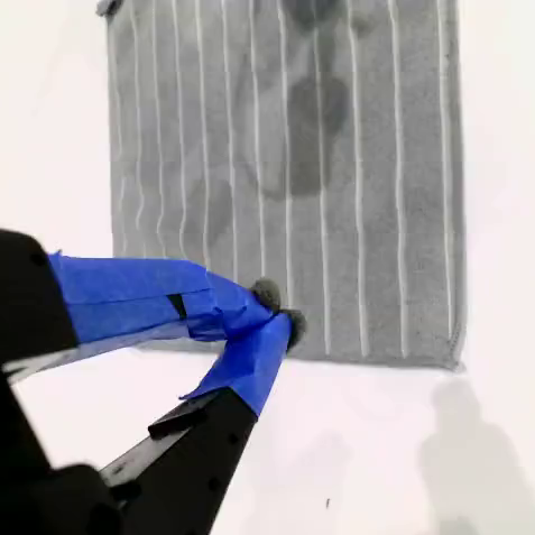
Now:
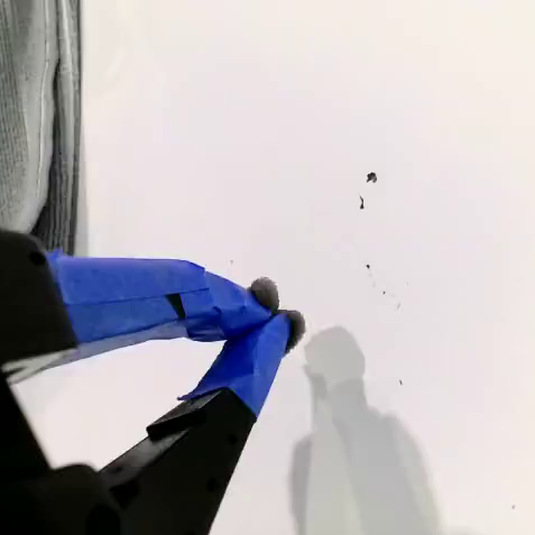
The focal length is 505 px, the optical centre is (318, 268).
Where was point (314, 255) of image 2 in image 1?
[509, 244]
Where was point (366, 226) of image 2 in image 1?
out of view
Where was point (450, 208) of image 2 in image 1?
out of view
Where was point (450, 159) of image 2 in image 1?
out of view
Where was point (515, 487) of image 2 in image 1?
out of view
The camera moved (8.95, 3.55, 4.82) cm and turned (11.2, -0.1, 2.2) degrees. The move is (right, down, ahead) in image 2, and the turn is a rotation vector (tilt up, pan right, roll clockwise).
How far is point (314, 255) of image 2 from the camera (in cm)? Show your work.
Same point in image 1: (509, 244)
Lens distortion: small
Corrected for the turn = (509, 244) rotated by (-11.2, 0.1, -2.2) degrees = (512, 336)
Parallax in x = 512 − 314 = 198 px
Pixels from centre = 512 − 318 = 194 px
Depth = (focal length × move right − pixels from centre × move ahead) / parallax = (505 × 8.95 − 194 × 4.82) / 198 = (4519.75 − 935.08) / 198 = 3584.67 / 198 = 18.1 cm
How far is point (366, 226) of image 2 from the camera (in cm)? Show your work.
Same point in image 1: out of view, so can't triangulate
Depth by eye ≈ 17.1 cm
